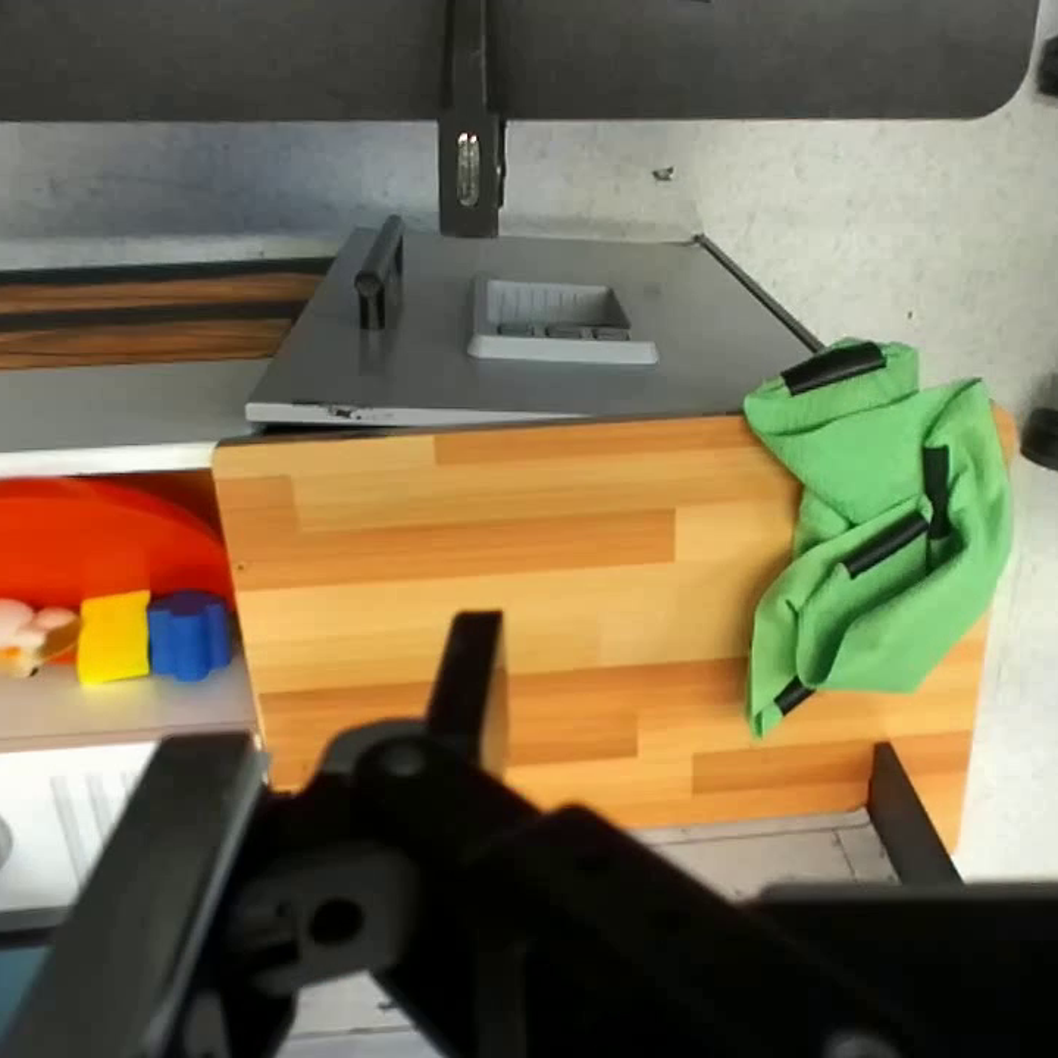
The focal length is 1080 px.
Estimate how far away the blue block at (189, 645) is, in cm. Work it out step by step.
Real span ≈ 5.2 cm
Opposite edges: (186, 591), (192, 680)
Span in the image = √((192 − 186)² + (680 − 591)²) = 89 px
Depth = focal length × real span / span in the image = 1080 × 5.2 / 89 = 63.1 cm
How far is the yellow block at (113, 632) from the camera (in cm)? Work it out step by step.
Real span ≈ 4.9 cm
Opposite edges: (113, 595), (113, 681)
Span in the image = 681 − 595 = 86 px
Depth = focal length × real span / span in the image = 1080 × 4.9 / 86 = 61.5 cm
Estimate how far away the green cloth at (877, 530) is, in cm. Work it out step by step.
Real span ≈ 16.4 cm
Opposite edges: (875, 369), (880, 691)
Span in the image = √((880 − 875)² + (691 − 369)²) = 322 px
Depth = focal length × real span / span in the image = 1080 × 16.4 / 322 = 55.0 cm
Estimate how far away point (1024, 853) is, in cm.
144.1
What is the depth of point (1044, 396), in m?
1.194
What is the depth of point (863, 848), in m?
0.636
